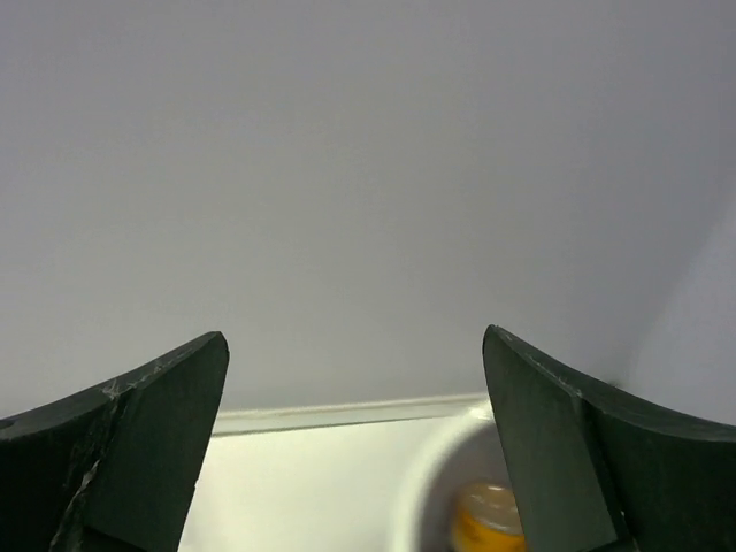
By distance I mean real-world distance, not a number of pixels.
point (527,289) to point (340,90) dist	324 mm.
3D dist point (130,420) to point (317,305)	456 mm.
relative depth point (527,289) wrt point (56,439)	485 mm.
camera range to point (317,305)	545 mm.
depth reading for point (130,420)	89 mm.
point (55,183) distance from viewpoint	419 mm.
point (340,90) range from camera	385 mm.
